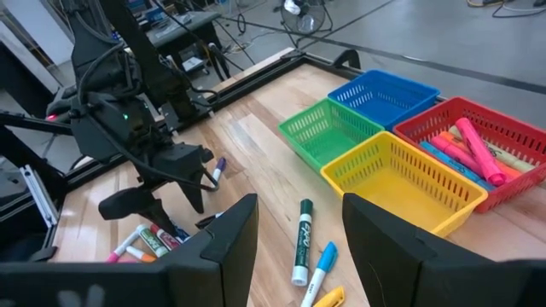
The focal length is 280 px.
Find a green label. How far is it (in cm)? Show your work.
Position in the image: (304, 234)
Edge pixels: (301, 266), (304, 220)
Apparent size = √((304 - 301)² + (266 - 220)²) = 46 px
Physical size ≈ 6.0 cm
Distance = focal length × physical size / apparent size = 280 × 6.0 / 46 = 36.5 cm
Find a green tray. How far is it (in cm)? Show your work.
Position in the image: (325, 130)
Edge pixels: (296, 151), (353, 112)
Apparent size = √((353 - 296)² + (151 - 112)²) = 69 px
Physical size ≈ 11.6 cm
Distance = focal length × physical size / apparent size = 280 × 11.6 / 69 = 47.1 cm
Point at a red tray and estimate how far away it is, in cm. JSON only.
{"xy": [513, 135], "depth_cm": 34.5}
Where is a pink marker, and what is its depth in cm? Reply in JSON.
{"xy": [493, 175], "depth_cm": 31.0}
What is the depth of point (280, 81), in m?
0.770
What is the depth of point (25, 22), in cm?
383.9
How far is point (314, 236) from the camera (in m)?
0.367
